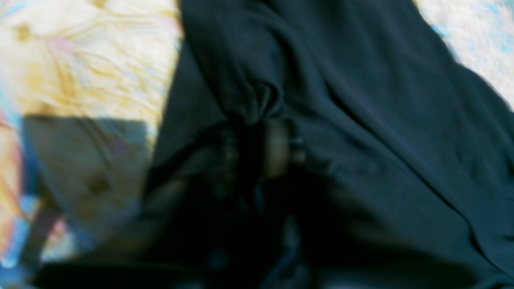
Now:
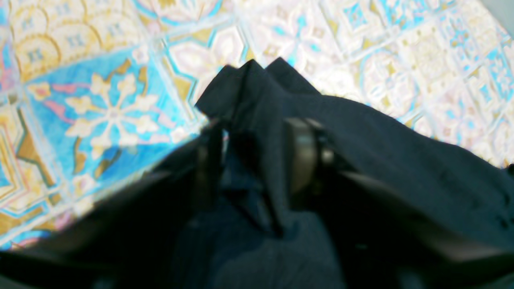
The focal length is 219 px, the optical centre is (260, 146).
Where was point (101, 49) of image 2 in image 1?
out of view
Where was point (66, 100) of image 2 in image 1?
out of view
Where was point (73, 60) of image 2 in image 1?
out of view
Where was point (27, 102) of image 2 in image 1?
out of view
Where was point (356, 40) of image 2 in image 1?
out of view
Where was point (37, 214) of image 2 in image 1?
out of view
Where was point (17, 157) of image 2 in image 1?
out of view
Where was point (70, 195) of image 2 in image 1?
out of view
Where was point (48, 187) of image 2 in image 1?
out of view
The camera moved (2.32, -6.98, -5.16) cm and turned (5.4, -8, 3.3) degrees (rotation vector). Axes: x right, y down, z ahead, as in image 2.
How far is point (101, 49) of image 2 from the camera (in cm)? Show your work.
In image 1: out of view, so can't triangulate
Estimated depth ≈ 16.3 cm
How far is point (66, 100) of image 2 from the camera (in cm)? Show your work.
In image 1: out of view, so can't triangulate
Estimated depth ≈ 15.1 cm
